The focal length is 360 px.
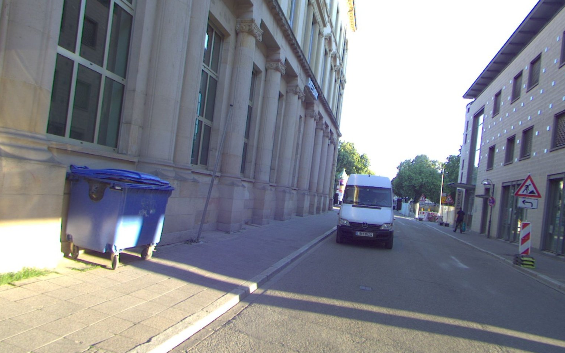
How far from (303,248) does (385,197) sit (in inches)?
200

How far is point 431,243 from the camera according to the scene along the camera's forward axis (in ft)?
51.1

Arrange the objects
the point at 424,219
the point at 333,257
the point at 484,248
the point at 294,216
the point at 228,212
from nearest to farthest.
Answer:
the point at 333,257
the point at 228,212
the point at 484,248
the point at 294,216
the point at 424,219

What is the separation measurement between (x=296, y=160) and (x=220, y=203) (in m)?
10.3

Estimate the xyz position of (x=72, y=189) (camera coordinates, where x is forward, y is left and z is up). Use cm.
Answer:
(525, 302, -19)

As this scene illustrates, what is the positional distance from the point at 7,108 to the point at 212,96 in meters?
6.59

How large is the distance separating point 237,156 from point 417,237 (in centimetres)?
1091

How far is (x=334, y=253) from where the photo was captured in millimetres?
9743

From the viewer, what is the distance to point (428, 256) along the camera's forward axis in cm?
1098

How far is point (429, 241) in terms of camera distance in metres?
16.1

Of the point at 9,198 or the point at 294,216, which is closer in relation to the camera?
the point at 9,198

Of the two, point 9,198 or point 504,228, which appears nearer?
point 9,198

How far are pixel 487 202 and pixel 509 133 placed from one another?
215 inches

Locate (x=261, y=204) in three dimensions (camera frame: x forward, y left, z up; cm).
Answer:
(1324, 77, -101)

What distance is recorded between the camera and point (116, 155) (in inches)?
249

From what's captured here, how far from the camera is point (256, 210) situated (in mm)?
13263

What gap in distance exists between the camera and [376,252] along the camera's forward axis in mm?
10781

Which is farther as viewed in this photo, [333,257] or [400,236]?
[400,236]

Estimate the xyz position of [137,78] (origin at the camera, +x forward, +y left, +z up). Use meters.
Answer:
(6.89, 2.70, 1.76)

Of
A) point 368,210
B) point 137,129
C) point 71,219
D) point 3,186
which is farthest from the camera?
point 368,210

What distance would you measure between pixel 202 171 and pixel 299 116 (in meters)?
8.83

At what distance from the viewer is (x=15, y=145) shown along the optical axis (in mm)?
4183

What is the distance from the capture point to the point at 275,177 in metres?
16.3
